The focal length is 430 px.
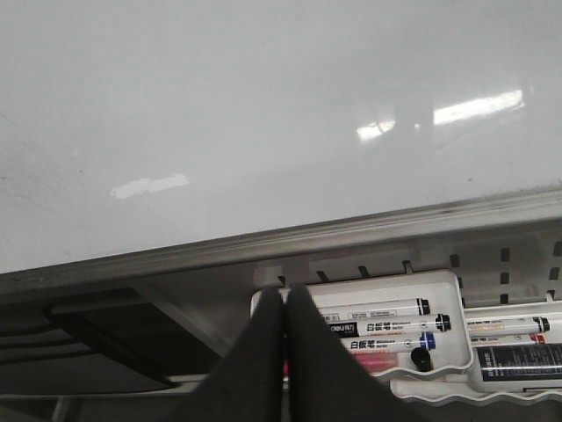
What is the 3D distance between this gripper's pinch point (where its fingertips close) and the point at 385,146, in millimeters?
170

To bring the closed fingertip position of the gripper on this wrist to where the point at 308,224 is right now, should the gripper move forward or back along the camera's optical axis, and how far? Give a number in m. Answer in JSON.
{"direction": "forward", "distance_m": 0.168}

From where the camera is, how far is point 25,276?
367mm

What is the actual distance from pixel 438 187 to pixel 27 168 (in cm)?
30.7

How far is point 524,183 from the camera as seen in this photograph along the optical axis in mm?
244

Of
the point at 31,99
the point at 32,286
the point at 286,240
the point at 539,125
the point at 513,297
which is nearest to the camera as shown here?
the point at 539,125

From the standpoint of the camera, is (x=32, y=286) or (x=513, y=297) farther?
(x=513, y=297)

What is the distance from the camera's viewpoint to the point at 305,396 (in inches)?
2.62

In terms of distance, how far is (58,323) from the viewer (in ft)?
1.742

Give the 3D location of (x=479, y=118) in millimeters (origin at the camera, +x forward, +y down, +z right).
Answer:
(244, -47, 109)

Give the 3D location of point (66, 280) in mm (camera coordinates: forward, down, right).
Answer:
(352, 64, -177)

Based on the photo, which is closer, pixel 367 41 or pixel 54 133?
pixel 367 41

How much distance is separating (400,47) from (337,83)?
0.133ft

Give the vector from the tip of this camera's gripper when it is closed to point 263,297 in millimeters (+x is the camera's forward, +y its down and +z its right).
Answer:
(-13, -9, -6)

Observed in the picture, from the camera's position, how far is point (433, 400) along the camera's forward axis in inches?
14.98

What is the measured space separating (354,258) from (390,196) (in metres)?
0.127

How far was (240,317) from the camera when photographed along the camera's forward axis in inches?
19.75

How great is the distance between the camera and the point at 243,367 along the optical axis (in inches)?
2.96

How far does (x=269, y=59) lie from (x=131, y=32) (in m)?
0.099

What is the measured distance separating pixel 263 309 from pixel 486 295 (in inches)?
15.68

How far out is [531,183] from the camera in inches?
9.56

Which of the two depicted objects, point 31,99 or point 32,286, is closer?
point 31,99

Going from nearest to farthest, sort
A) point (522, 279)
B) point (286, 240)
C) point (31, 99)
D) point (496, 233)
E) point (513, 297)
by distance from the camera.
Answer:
point (496, 233) < point (286, 240) < point (31, 99) < point (522, 279) < point (513, 297)

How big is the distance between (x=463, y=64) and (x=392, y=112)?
0.045 meters

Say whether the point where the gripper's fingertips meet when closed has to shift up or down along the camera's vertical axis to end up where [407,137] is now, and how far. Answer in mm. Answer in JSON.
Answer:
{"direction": "up", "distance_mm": 70}

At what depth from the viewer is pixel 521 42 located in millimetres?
231

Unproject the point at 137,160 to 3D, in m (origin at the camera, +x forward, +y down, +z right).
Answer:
(0.313, -0.030, -0.107)
